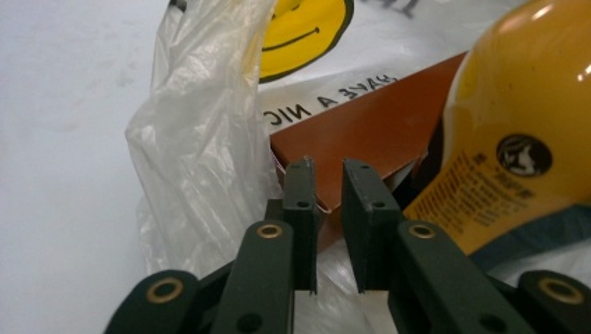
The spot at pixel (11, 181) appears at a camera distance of 17.5 cm.
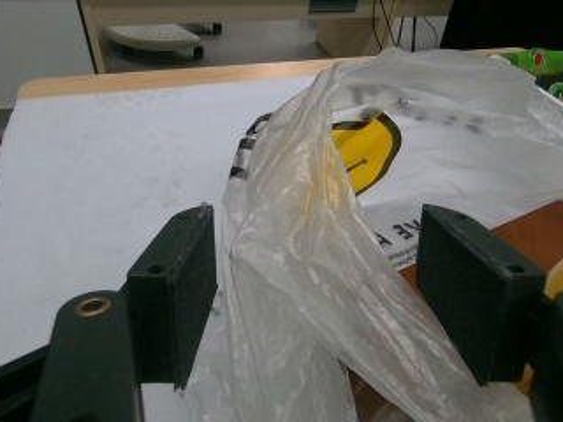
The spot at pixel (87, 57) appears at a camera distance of 126.0 cm.
